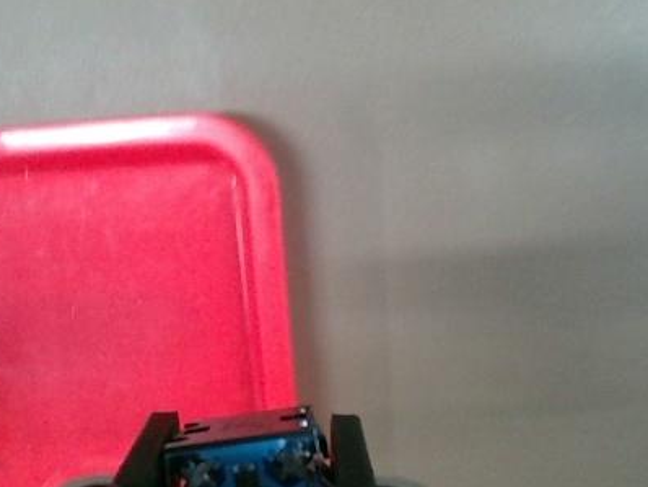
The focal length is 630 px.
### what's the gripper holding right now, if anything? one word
Nothing

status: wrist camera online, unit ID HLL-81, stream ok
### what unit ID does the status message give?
It's HLL-81

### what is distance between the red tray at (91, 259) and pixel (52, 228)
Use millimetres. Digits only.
26

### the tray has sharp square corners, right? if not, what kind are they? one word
Rounded

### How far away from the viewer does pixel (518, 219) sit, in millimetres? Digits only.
315

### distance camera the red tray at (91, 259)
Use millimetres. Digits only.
328

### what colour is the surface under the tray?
The surface is a plain grey-beige.

